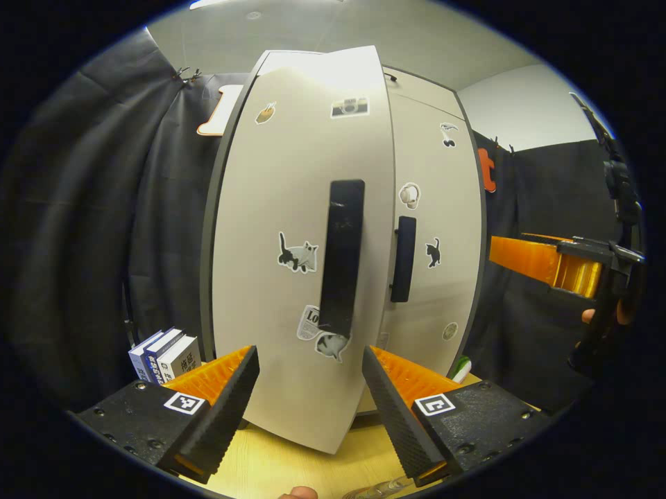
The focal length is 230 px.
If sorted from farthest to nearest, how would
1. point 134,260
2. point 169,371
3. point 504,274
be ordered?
point 504,274 > point 134,260 > point 169,371

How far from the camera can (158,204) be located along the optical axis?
541mm

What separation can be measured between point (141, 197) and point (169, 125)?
340 millimetres

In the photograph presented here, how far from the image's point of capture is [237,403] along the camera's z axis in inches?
3.05

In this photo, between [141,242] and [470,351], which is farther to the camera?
[470,351]

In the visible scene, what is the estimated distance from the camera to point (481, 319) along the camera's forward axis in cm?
64.9

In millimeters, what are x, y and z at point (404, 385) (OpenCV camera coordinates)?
(38, 76, 87)

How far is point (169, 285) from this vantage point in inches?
22.45

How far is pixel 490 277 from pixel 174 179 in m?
1.163

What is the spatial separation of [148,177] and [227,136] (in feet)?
1.564

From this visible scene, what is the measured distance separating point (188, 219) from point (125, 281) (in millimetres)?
316

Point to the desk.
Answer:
[272,464]

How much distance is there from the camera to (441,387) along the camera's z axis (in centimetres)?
7.9

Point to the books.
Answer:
(165,355)

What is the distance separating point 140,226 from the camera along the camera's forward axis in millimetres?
494

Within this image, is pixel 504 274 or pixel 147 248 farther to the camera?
pixel 504 274

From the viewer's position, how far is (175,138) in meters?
0.548

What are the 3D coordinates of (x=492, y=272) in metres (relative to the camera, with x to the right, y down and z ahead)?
(0.585, 0.088, 0.652)

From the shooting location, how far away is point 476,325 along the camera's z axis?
0.649 meters
